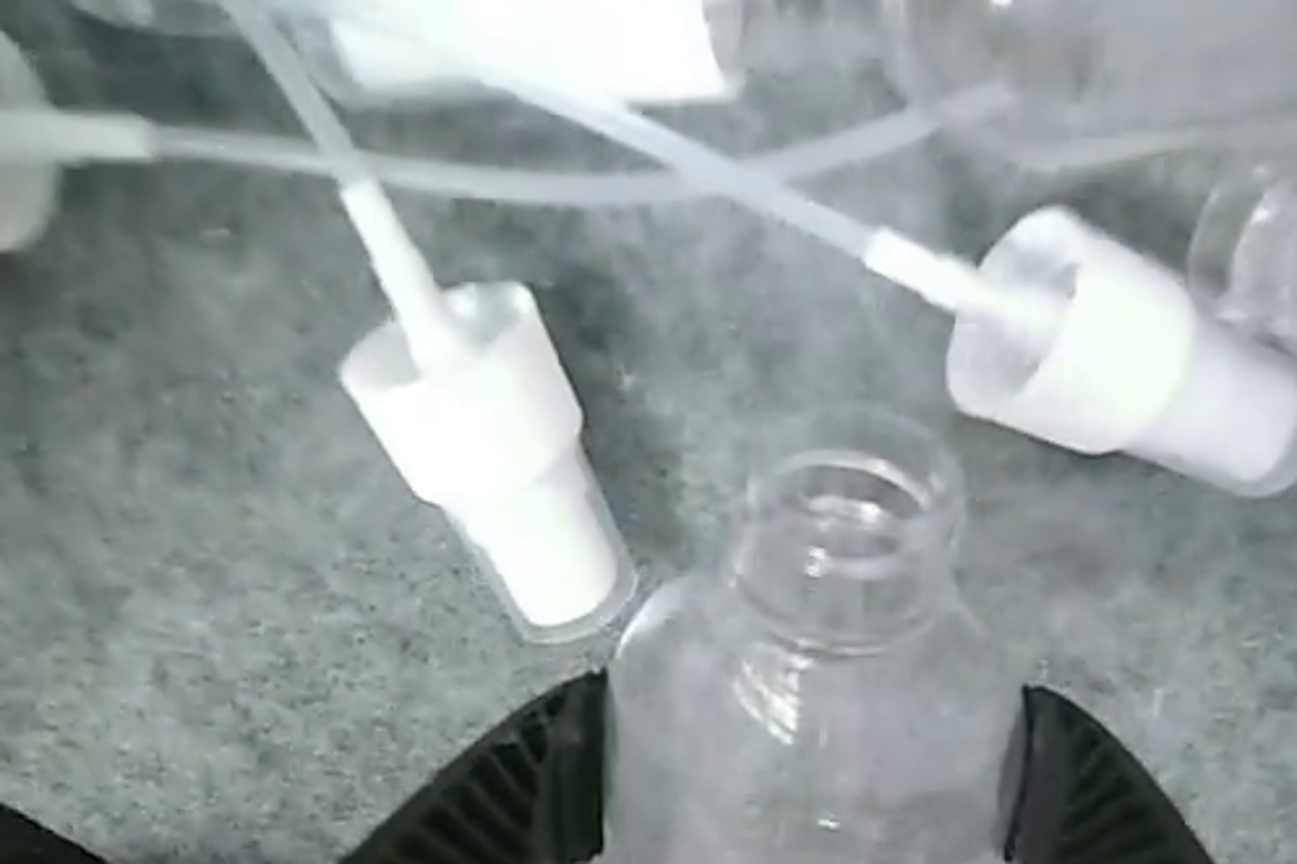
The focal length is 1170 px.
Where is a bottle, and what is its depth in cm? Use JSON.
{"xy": [810, 690], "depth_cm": 11.6}
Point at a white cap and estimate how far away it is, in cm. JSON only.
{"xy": [1123, 369], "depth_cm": 13.1}
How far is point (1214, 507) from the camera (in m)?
0.160
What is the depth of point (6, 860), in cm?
19.4
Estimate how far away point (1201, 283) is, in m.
0.139
